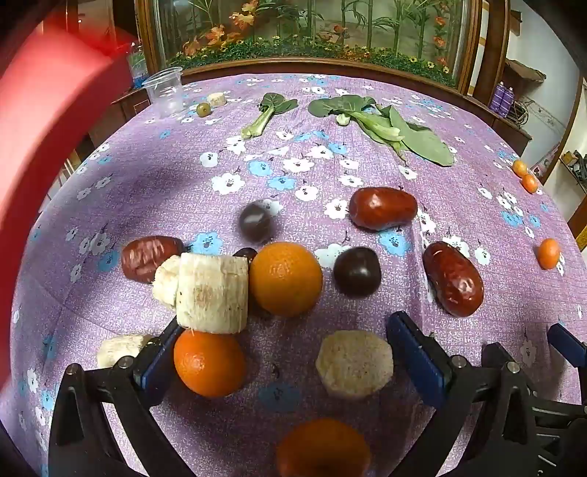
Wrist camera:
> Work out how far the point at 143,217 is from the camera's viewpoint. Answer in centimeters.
15.8
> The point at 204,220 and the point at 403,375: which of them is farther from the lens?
point at 204,220
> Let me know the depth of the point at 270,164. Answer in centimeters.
19.2
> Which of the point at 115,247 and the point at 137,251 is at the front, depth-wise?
point at 137,251
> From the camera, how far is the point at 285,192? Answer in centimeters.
17.1
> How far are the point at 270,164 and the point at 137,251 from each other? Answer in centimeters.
13.2
